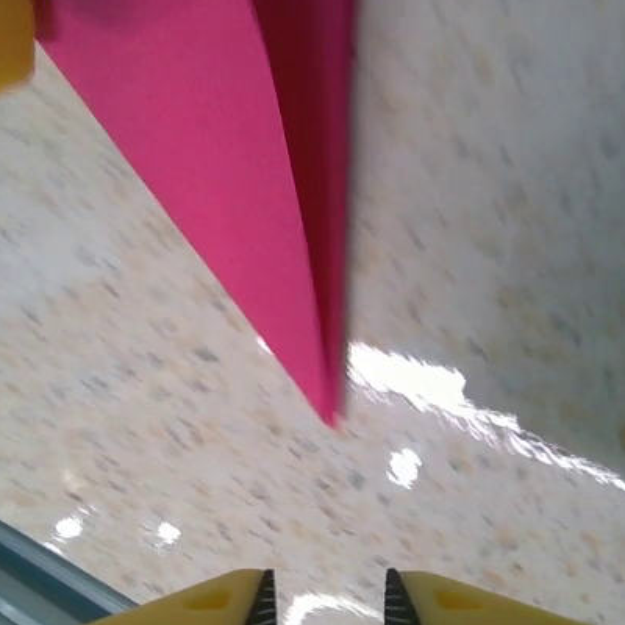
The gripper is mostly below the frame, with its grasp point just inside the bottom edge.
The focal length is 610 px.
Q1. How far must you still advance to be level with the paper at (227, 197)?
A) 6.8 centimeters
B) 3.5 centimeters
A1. A

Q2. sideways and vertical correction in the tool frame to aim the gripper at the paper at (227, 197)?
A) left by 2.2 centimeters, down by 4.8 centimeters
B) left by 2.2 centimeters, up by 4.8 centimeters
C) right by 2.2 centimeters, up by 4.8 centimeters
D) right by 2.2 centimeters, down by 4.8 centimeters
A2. B

